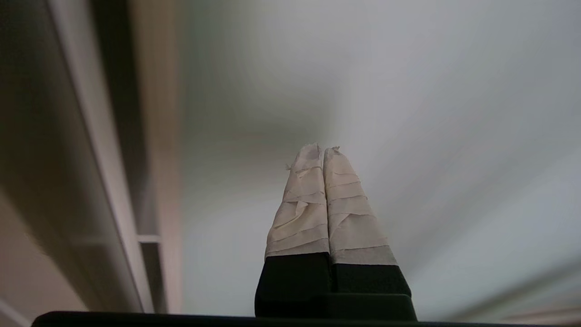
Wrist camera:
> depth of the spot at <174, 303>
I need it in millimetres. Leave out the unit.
397
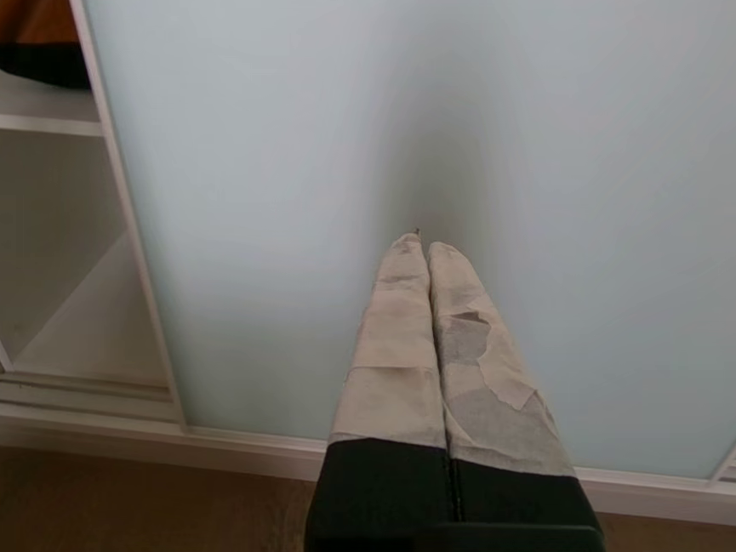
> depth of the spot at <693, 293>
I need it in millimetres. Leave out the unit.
626
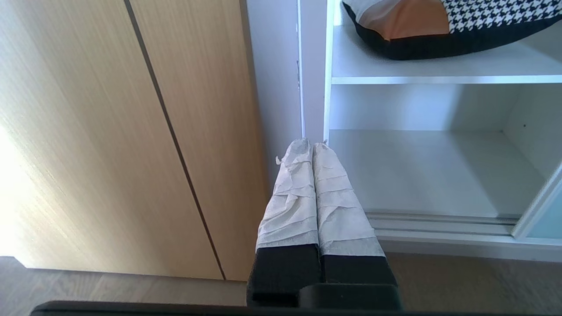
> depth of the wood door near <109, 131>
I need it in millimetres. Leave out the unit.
468
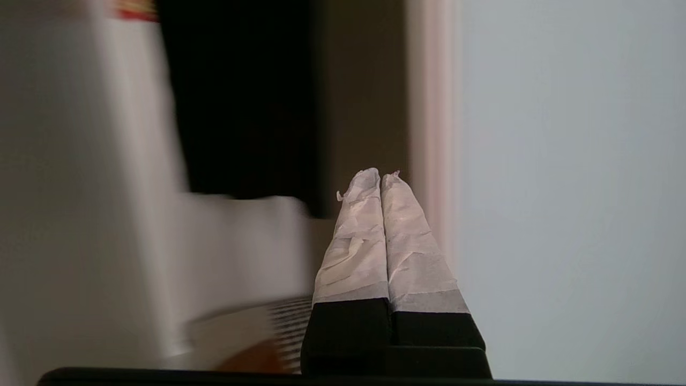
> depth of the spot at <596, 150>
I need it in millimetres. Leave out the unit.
345
